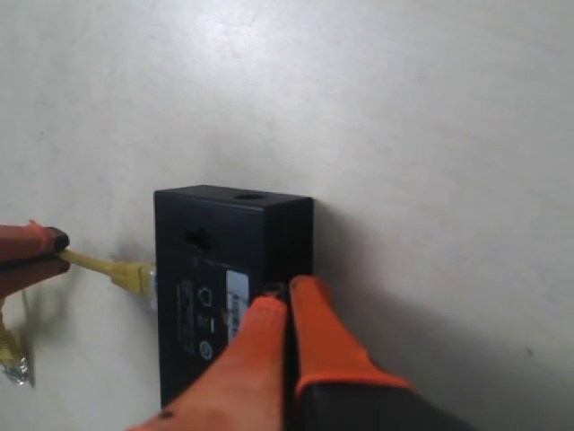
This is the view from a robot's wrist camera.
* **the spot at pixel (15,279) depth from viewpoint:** 18.4 cm
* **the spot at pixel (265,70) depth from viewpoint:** 14.0 cm
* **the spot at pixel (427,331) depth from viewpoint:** 11.5 cm
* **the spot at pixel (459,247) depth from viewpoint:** 10.7 cm
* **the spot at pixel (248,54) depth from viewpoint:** 14.3 cm
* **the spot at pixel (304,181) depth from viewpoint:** 13.5 cm
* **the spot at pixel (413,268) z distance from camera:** 11.6 cm
